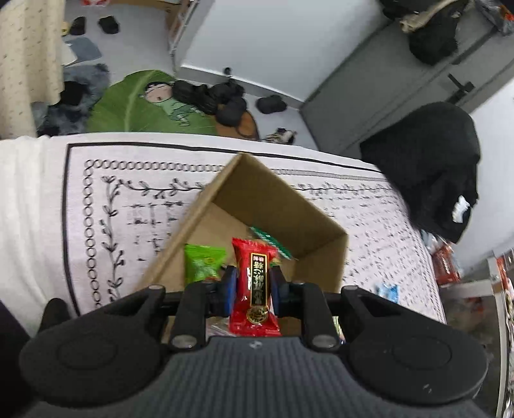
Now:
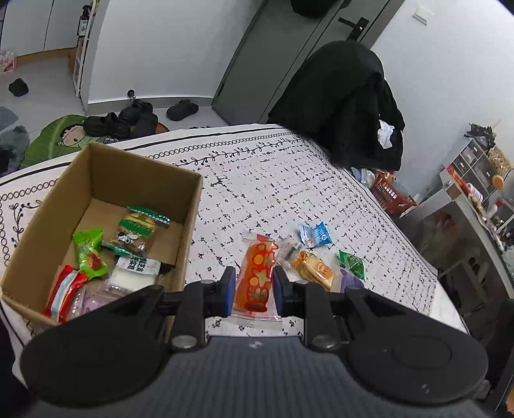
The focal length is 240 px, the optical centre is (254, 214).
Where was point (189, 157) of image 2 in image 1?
[307, 183]
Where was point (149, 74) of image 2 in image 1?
[251, 59]
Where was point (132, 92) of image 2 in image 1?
[228, 70]
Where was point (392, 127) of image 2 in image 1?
[468, 204]
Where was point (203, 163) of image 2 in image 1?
[317, 194]
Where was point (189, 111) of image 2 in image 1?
[277, 107]
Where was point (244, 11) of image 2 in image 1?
[359, 30]
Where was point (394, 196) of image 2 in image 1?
[447, 269]
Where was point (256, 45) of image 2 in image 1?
[361, 68]
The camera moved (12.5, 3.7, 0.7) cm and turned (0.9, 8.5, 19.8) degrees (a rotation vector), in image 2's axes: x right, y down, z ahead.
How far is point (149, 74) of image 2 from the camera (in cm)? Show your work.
Match in image 1: (251, 59)
Lens distortion: too large to triangulate
Depth by eye ≈ 106.0 cm
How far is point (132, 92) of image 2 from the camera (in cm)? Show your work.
Match in image 1: (228, 70)
Lens distortion: too large to triangulate
Depth by eye ≈ 105.7 cm
